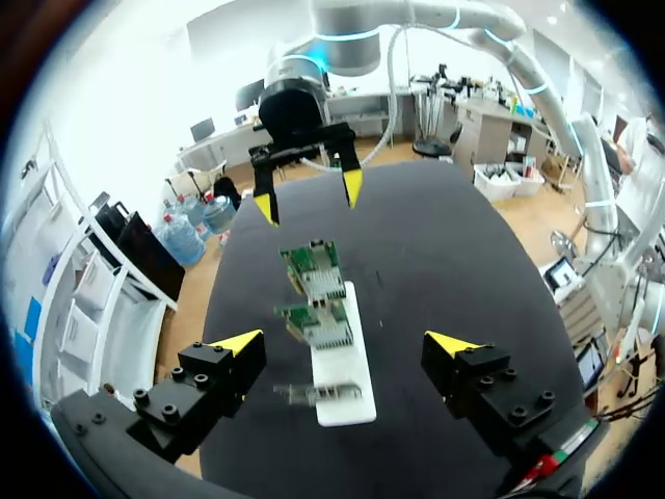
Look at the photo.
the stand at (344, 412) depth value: 24 cm
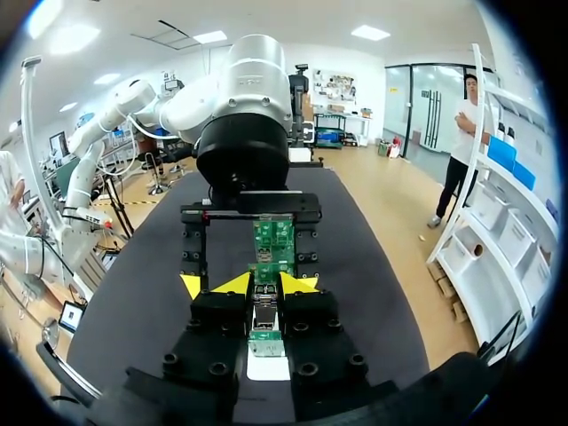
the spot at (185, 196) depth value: 62 cm
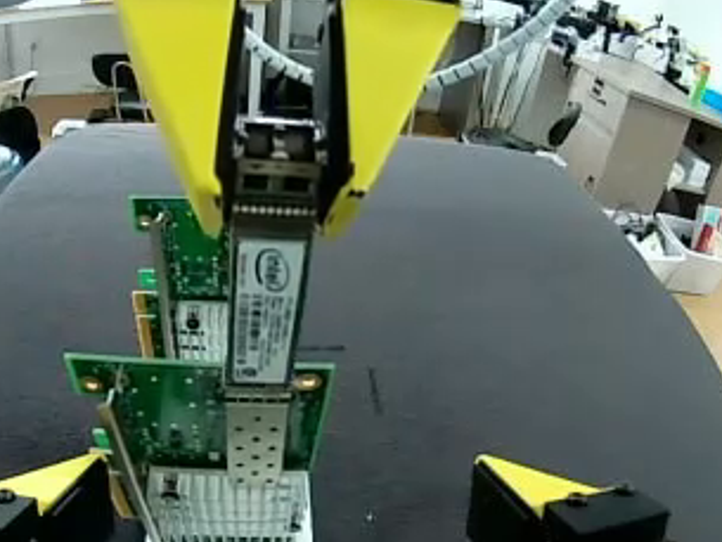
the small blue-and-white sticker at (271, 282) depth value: 10 cm
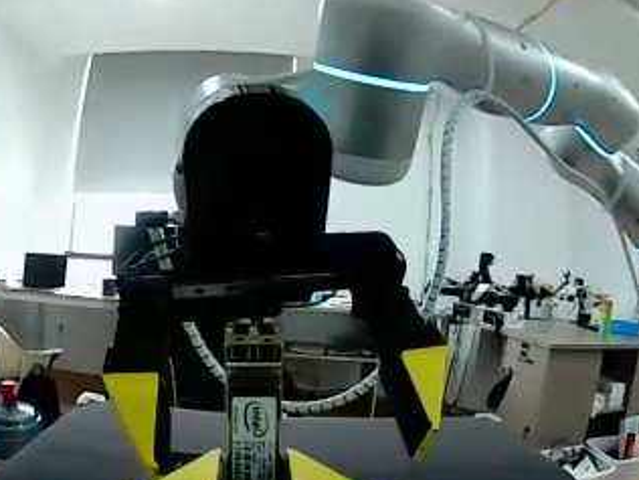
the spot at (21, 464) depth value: 33 cm
